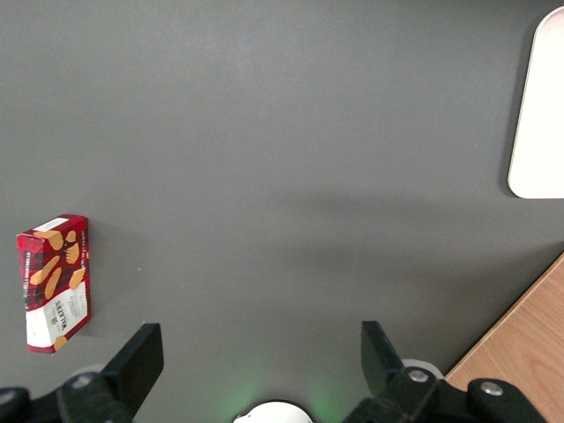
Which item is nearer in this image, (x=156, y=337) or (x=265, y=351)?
(x=156, y=337)

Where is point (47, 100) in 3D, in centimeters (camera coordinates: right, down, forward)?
(-37.4, -18.3, 53.5)

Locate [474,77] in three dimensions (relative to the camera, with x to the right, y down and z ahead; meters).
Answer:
(0.277, -0.203, 0.494)

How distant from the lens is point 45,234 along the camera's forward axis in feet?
1.682

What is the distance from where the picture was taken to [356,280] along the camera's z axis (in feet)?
1.986

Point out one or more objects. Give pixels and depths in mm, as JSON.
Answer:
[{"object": "box", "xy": [55, 282], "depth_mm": 556}]

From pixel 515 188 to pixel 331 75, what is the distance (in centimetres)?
33.7

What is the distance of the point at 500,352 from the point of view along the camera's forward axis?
1.894ft

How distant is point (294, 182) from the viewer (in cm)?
55.6

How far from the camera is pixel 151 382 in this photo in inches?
5.28

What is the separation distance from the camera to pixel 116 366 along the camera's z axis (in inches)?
4.49

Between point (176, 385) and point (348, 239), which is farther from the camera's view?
point (176, 385)

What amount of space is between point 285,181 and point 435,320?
1.232ft

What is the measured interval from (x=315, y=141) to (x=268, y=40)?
6.36 inches

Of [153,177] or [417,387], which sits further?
[153,177]

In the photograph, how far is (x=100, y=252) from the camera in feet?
2.014

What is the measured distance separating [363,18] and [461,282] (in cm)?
45.7

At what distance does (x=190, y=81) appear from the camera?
0.516 metres
